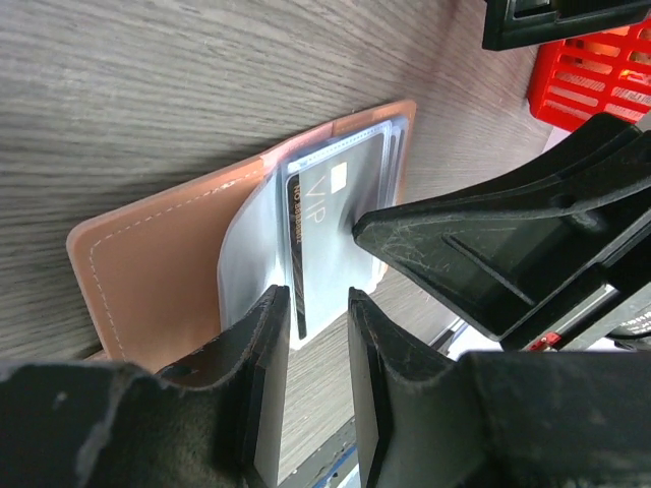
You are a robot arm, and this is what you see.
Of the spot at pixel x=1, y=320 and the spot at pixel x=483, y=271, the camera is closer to the spot at pixel x=1, y=320.
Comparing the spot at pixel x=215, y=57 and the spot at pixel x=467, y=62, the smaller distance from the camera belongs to the spot at pixel x=215, y=57.
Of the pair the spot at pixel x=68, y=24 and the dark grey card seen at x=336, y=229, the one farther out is the dark grey card seen at x=336, y=229.
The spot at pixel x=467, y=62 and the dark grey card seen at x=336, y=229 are 5.7 inches apart.
